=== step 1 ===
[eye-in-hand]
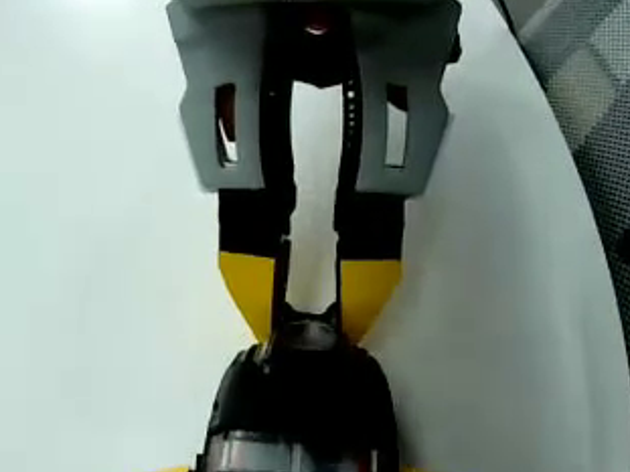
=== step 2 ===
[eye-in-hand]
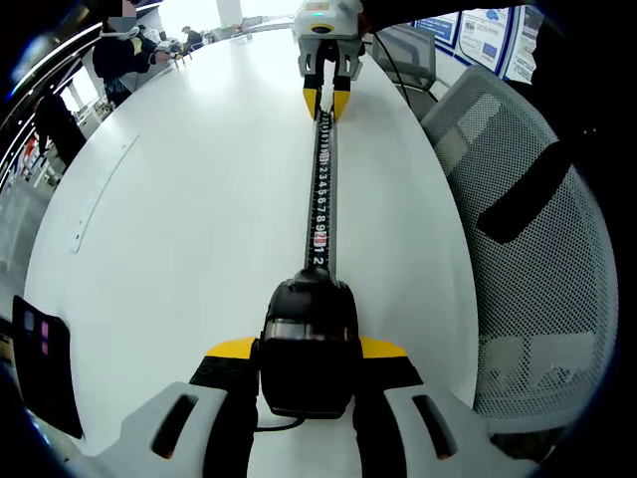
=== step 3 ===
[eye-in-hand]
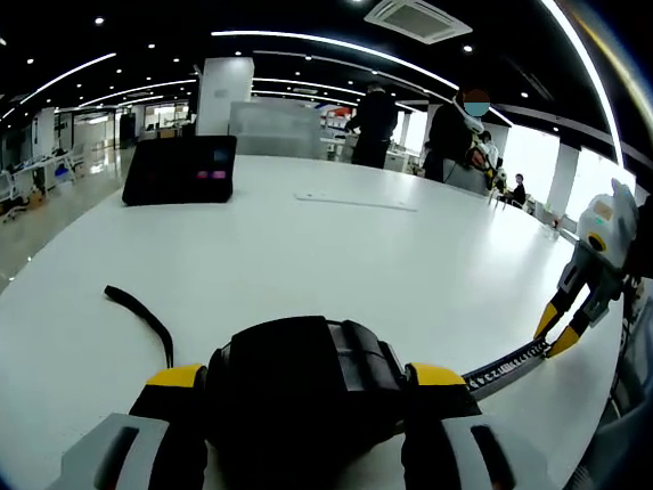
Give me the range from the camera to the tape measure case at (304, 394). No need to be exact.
6 cm.
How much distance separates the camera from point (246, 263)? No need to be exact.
26 cm.
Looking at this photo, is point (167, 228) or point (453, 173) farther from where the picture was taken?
Point (453, 173).
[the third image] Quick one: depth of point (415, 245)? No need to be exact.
39 cm.
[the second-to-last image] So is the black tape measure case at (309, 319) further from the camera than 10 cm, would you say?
No.
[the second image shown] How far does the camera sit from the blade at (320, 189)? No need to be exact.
21 cm.
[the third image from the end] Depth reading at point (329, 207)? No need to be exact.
22 cm.
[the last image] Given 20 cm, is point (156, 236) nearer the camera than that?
No.
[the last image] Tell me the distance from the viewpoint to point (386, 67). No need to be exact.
425 cm.
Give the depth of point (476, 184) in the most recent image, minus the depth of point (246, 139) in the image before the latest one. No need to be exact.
107 cm.
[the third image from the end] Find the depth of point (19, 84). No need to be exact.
29 cm.
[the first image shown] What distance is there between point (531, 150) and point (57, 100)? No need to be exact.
33 cm.
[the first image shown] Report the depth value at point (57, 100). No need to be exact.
27 cm.
